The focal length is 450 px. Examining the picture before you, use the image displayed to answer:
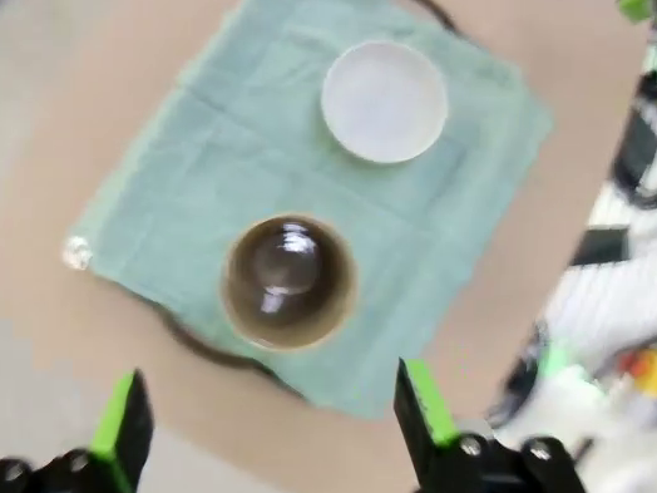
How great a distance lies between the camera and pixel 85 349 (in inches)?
16.82

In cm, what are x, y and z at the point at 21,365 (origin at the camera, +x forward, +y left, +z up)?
(116.8, 95.8, -37.7)

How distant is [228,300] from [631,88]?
559 mm

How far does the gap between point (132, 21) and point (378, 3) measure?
0.27 meters

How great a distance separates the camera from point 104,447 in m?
0.10

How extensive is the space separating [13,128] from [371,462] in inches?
55.19

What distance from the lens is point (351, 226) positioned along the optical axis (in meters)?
0.45

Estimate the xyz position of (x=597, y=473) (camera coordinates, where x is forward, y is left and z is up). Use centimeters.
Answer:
(40.4, -30.5, -25.2)

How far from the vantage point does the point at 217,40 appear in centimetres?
40.9

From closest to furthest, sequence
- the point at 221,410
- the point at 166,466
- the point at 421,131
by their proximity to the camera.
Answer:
the point at 421,131, the point at 221,410, the point at 166,466

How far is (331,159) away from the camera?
0.44 metres

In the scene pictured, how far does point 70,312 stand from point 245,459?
24.4 centimetres

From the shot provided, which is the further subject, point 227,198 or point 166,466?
point 166,466

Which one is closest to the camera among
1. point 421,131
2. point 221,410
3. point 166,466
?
point 421,131

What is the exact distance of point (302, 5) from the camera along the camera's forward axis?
42.6 cm

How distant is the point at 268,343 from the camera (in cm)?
29.1

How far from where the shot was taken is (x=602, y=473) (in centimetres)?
39.7

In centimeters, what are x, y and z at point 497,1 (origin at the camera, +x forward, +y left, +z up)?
(46.0, -20.2, 28.7)

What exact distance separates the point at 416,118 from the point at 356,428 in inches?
12.61

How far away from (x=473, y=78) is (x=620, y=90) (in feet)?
0.75

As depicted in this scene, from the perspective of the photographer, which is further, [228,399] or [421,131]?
[228,399]

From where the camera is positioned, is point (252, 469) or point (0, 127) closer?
point (252, 469)

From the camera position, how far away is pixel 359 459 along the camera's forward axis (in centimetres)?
46.1
